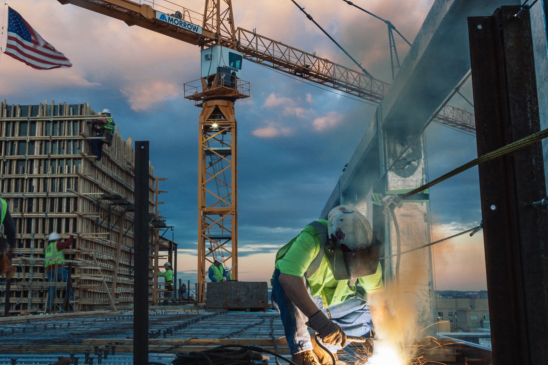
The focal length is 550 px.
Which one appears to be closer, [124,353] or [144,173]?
[144,173]

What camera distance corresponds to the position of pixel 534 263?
214 centimetres

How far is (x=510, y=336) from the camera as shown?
2.12 metres

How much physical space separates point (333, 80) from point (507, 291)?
3237 cm

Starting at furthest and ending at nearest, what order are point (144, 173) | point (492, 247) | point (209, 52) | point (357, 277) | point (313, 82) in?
point (313, 82), point (209, 52), point (357, 277), point (144, 173), point (492, 247)

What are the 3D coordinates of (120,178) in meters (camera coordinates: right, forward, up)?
(-6.70, 23.92, 0.17)

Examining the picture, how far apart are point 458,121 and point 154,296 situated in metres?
18.0

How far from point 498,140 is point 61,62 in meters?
15.0

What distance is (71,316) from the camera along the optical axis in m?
11.0

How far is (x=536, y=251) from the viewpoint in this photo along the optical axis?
2157 mm

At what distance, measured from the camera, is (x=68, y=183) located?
63.4ft

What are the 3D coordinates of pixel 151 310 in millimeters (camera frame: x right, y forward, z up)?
(-3034, 13652, -3144)

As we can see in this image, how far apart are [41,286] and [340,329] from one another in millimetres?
16838

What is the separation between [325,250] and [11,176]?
18.1 m

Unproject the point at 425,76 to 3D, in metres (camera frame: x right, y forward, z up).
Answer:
(1.40, 5.11, 0.98)

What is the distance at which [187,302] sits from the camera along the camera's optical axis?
2496 cm

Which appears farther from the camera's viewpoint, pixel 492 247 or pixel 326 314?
pixel 326 314

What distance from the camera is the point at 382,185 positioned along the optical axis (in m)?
7.07

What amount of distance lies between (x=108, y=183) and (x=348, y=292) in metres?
18.9

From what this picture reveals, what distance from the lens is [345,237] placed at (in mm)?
3872

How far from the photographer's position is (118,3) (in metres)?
25.0

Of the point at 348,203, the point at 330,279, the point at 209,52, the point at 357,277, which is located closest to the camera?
the point at 357,277

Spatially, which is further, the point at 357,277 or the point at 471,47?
the point at 357,277
